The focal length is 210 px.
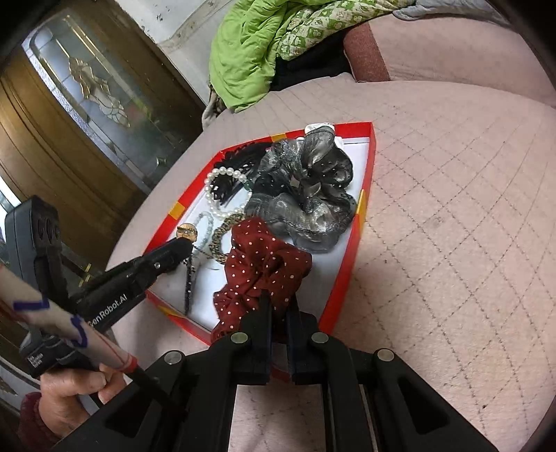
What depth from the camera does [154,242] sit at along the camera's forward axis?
0.278m

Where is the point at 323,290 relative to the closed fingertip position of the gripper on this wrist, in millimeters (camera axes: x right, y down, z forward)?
(34, 0, 19)

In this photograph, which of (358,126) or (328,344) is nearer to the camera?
(328,344)

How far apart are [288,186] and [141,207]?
574 mm

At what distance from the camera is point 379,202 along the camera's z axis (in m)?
0.175

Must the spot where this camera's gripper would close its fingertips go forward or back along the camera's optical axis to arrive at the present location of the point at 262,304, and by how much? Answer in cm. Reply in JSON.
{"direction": "back", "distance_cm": 3.1}

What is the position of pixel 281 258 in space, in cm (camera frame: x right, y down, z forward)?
(0.4, 1.0, 11.4)

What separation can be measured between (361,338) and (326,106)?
0.412 metres

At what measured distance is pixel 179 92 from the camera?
86.6cm

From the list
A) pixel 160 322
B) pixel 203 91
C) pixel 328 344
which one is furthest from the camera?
pixel 203 91

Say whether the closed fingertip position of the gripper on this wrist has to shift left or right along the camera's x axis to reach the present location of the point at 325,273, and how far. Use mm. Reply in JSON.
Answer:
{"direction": "right", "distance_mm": 37}

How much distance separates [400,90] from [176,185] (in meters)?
0.538

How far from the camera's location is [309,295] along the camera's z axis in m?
0.151

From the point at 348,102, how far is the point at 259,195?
0.324m

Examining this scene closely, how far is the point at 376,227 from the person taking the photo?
6.41 inches

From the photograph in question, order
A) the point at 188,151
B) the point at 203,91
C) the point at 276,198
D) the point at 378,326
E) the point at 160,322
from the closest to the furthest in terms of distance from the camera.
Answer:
the point at 378,326
the point at 276,198
the point at 160,322
the point at 188,151
the point at 203,91

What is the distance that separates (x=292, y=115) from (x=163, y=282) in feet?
1.280

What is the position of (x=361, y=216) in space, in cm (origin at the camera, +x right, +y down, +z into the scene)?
(6.8, -1.9, 15.7)

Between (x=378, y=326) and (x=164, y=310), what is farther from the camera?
(x=164, y=310)

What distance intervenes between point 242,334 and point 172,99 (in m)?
1.220

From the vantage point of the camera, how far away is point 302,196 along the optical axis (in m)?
0.156

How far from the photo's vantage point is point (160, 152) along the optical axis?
89.3cm

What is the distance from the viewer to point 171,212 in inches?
11.73

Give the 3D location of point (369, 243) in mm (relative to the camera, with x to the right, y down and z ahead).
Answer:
(76, 3, 159)

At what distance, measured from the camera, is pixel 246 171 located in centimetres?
25.8

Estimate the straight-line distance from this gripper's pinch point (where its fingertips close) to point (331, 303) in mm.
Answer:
35
